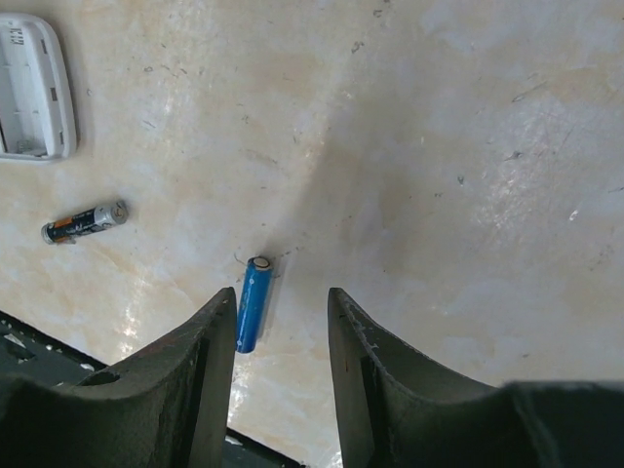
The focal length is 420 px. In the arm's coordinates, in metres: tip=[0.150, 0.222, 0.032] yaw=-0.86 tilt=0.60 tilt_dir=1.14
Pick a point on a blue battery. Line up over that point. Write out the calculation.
Blue battery: pixel (260, 268)
Going straight down, the gripper lands at: (298, 271)
Offset right in the picture ≈ -0.012 m
Offset up in the picture ≈ 0.003 m
Picture right, in the arm's axes = (cos(yaw), sin(yaw)) = (cos(-0.86), sin(-0.86)) = (0.652, -0.758)
Picture up, in the arm's axes = (-sin(yaw), cos(yaw)) = (0.758, 0.652)
Move = offset right × picture right + offset up × picture up = -0.012 × (0.652, -0.758) + 0.003 × (0.758, 0.652) = (-0.006, 0.011) m
Goal = tip + move = (0.150, 0.222) + (-0.006, 0.011) = (0.144, 0.233) m
Distance to move = √((-0.006)² + 0.011²) = 0.013 m
Lined up already (within 0.02 m)? 0.013 < 0.02, so yes
